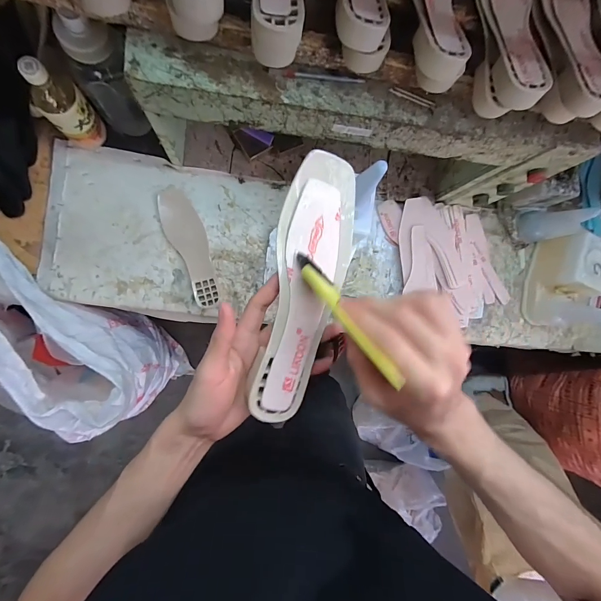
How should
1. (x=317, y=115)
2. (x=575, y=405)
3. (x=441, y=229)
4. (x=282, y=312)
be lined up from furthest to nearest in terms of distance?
1. (x=575, y=405)
2. (x=441, y=229)
3. (x=317, y=115)
4. (x=282, y=312)

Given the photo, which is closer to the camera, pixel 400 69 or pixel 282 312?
pixel 282 312

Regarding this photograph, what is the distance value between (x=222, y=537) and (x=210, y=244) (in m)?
0.517

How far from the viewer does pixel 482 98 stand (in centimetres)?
40.7

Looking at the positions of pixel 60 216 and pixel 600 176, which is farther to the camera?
pixel 600 176

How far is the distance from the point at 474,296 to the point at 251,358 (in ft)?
2.038

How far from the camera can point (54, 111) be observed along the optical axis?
1.687ft

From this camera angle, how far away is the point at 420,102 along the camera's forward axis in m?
0.448

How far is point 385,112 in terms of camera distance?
441 millimetres

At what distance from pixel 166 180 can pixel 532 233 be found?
0.809 metres

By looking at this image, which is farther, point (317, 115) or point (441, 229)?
point (441, 229)

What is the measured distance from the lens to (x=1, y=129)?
0.578 m

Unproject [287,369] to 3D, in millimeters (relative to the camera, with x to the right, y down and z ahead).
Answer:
(-12, 65, 303)

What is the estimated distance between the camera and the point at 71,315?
25.31 inches

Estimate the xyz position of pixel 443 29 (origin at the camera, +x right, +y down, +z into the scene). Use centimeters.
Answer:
(15.9, -30.2, 36.1)

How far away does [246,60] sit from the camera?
414 millimetres

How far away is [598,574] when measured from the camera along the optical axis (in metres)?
0.281

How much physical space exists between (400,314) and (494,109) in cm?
35.4

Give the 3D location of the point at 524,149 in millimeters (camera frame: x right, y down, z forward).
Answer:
(340, -229, 491)

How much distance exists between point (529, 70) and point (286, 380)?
0.452m

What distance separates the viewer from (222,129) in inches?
25.95

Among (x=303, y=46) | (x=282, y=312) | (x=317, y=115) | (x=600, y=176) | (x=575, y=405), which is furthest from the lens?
(x=575, y=405)

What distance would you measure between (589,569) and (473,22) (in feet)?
1.980
